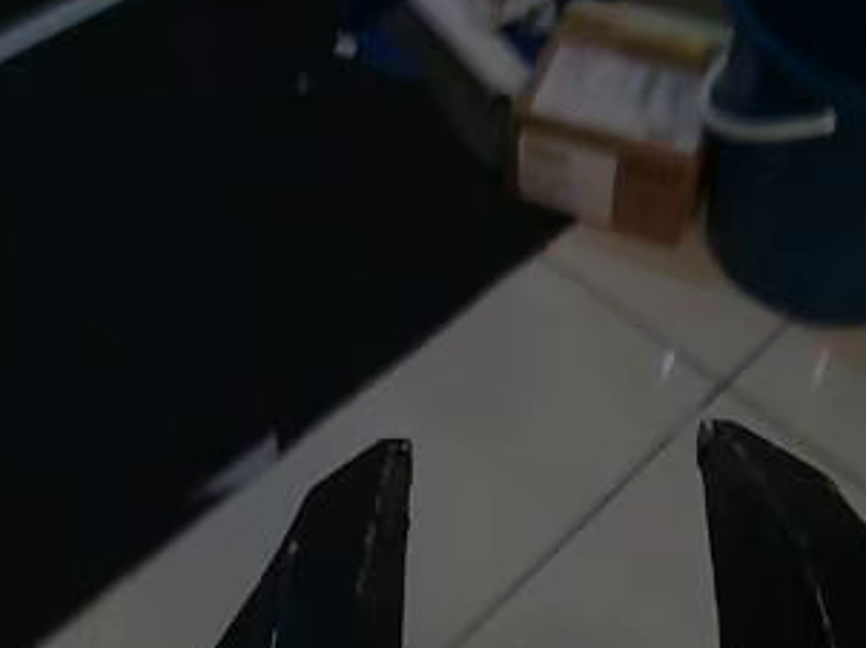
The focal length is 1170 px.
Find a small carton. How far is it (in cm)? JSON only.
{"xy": [606, 121], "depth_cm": 96.5}
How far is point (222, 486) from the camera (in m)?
0.874
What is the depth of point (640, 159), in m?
0.962
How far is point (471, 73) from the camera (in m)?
1.066
